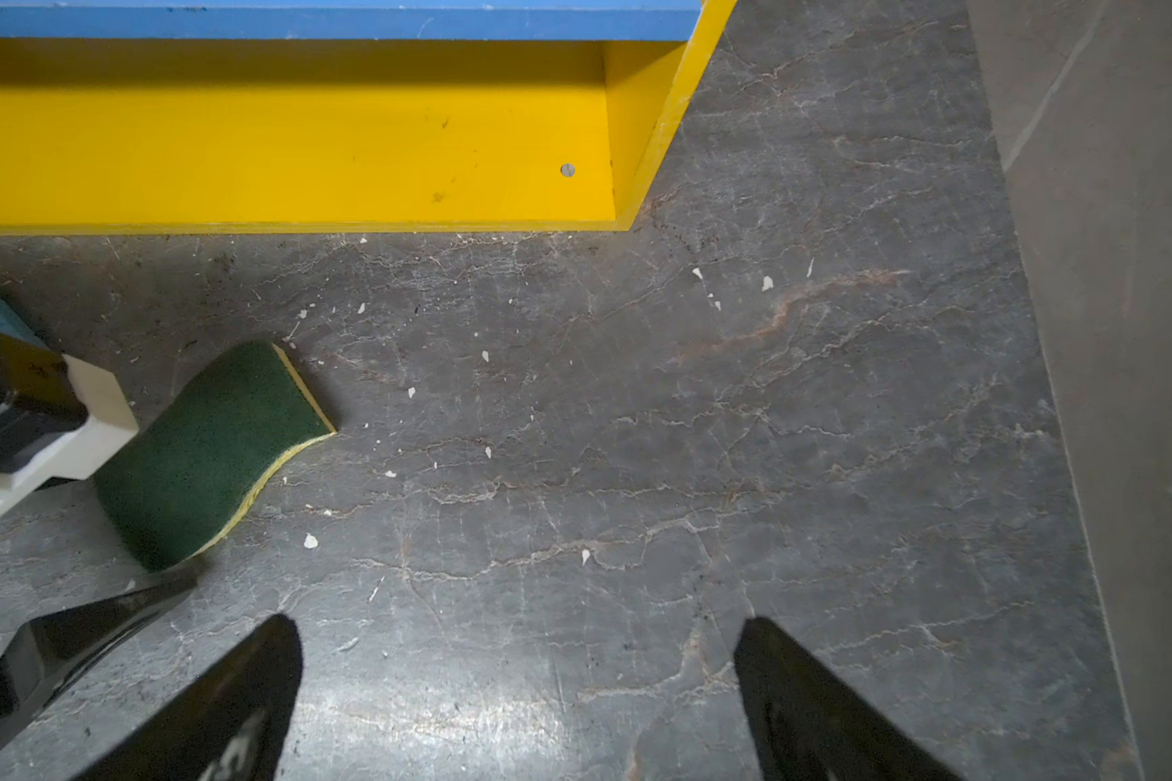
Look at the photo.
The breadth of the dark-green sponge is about 75 mm.
